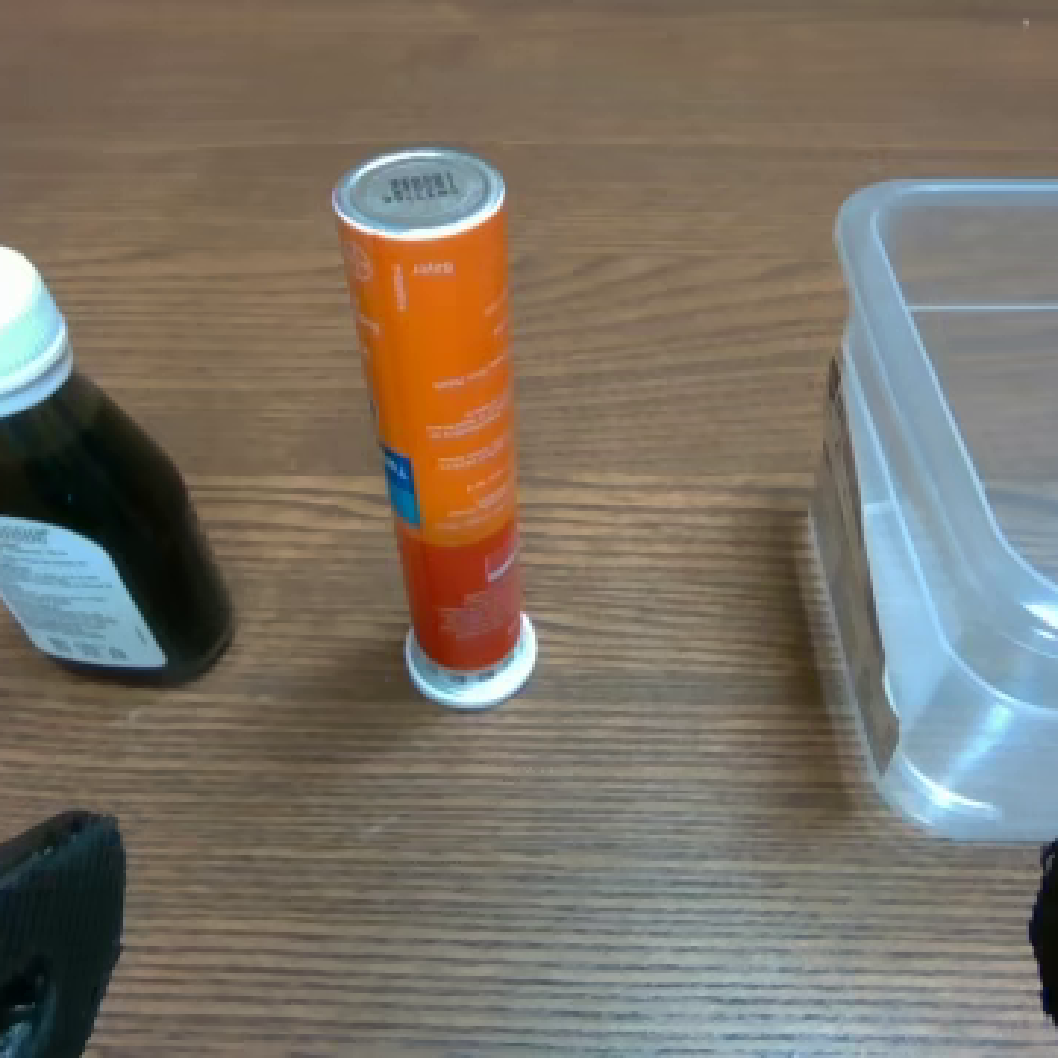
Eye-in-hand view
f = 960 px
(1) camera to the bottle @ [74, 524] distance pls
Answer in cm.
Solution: 20.0 centimeters
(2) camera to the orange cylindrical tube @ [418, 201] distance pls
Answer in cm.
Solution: 14.9 centimeters
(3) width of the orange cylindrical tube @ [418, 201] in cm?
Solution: 2.5 centimeters
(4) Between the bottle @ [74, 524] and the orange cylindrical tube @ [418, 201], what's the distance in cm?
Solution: 10.8 centimeters
